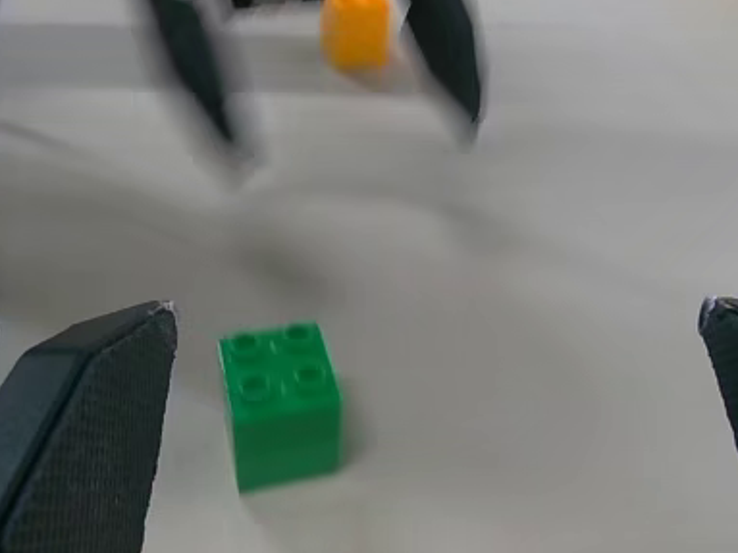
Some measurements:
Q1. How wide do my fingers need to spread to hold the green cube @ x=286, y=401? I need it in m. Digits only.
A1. 0.030

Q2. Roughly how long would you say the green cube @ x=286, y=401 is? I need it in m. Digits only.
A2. 0.043

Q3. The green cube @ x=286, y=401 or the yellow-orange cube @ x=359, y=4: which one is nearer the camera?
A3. green cube

